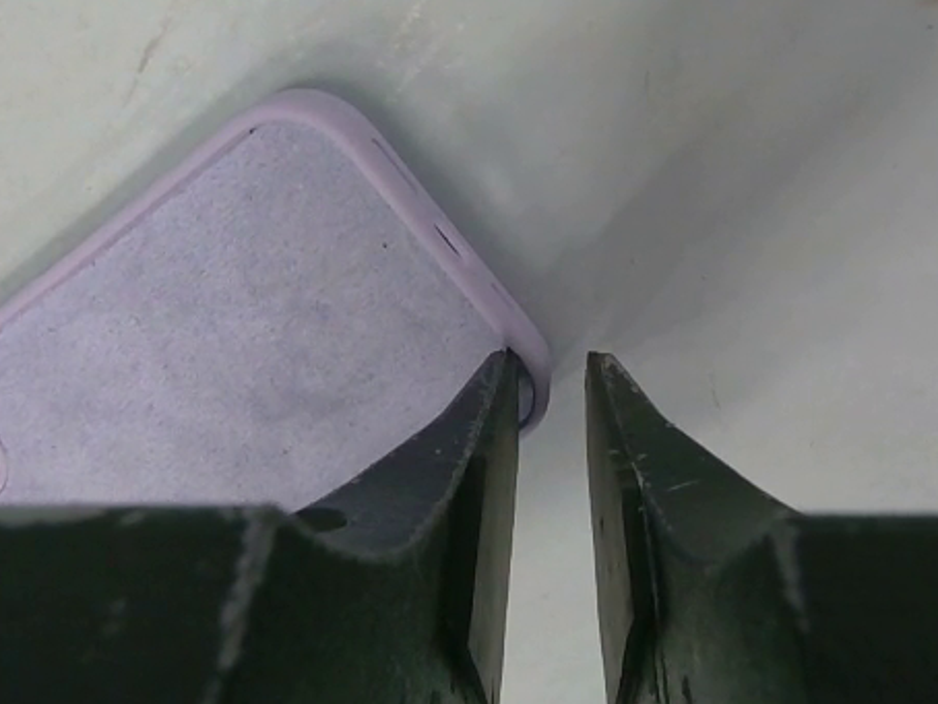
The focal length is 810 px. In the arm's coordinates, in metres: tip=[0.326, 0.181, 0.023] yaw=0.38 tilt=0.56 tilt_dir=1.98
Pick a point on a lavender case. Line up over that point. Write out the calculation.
Lavender case: pixel (284, 310)
Going straight down, the gripper lands at: (551, 349)
Error right in the picture ≈ -0.051 m
Error up in the picture ≈ 0.009 m
Picture right, in the arm's axes = (cos(yaw), sin(yaw)) = (cos(0.38), sin(0.38)) = (0.929, 0.371)
Picture up, in the arm's axes = (-sin(yaw), cos(yaw)) = (-0.371, 0.929)
Move = error right × picture right + error up × picture up = -0.051 × (0.929, 0.371) + 0.009 × (-0.371, 0.929) = (-0.051, -0.011) m
Target = tip + move = (0.326, 0.181) + (-0.051, -0.011) = (0.275, 0.170) m
Length of the move = √((-0.051)² + (-0.011)²) = 0.052 m
Lined up to begin with (within 0.02 m)? 0.052 ≥ 0.02, so no
